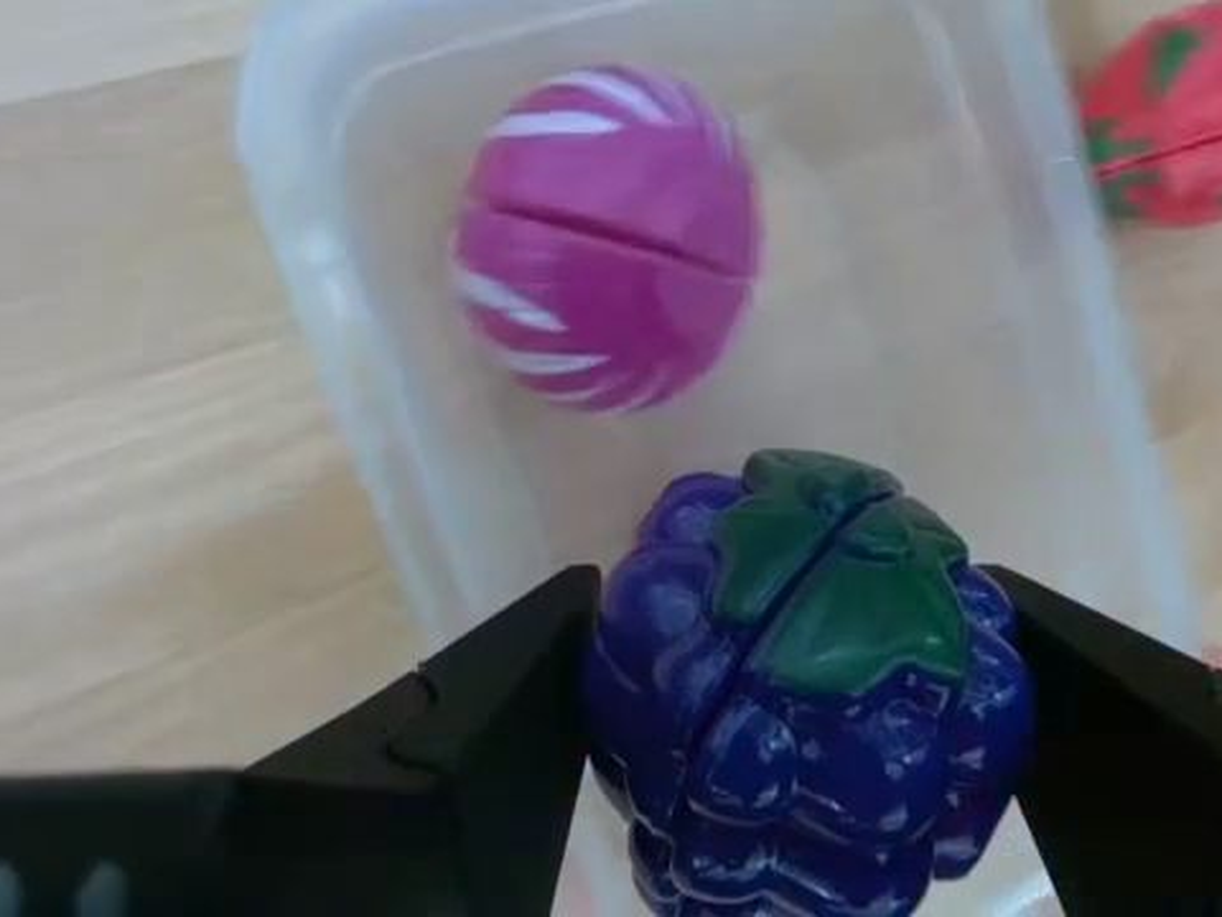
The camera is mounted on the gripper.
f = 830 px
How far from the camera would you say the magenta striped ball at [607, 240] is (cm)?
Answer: 12 cm
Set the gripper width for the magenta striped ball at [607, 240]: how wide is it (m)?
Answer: 0.05 m
